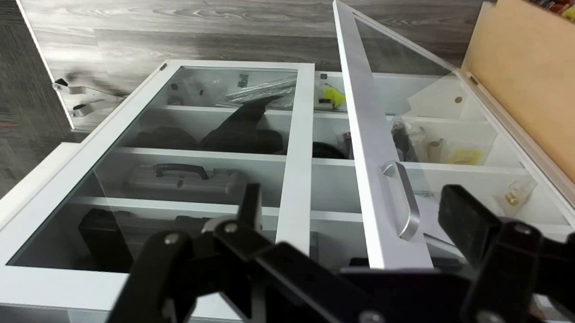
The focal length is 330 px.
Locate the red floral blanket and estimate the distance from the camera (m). Red floral blanket not visible
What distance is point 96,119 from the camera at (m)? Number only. 1.69
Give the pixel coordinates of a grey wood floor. 251,34
